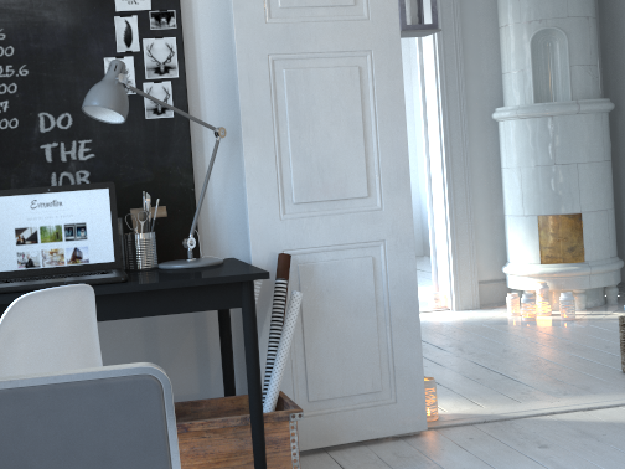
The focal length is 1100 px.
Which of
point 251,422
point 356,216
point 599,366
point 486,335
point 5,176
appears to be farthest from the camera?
point 486,335

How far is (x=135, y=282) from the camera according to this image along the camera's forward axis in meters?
3.37

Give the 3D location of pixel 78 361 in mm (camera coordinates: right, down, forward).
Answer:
(-613, 333, 2854)

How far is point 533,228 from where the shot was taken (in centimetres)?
719

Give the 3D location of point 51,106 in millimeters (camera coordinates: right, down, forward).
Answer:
(-942, -463, 3913)

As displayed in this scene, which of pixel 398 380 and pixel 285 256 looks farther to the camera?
pixel 398 380

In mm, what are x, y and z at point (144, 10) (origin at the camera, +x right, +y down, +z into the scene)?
(-614, -818, 3976)

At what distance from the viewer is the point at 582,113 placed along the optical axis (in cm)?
707

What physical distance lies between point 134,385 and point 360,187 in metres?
2.53

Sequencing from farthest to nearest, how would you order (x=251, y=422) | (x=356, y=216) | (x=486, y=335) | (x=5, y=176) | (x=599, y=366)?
(x=486, y=335)
(x=599, y=366)
(x=356, y=216)
(x=5, y=176)
(x=251, y=422)

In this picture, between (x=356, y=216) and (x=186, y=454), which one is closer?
(x=186, y=454)

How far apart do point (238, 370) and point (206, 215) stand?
0.60 metres

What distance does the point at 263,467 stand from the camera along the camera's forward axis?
3467 millimetres

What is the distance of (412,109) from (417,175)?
69 cm

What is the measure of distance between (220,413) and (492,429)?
1.13 meters

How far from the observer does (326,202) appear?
4.11 metres

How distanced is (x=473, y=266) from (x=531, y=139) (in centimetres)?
98

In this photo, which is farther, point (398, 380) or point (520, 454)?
point (398, 380)

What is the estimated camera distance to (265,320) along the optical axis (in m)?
4.02

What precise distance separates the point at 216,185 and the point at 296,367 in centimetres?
74

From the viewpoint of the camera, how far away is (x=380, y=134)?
418 centimetres

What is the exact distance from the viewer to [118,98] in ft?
11.5

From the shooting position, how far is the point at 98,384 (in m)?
1.68
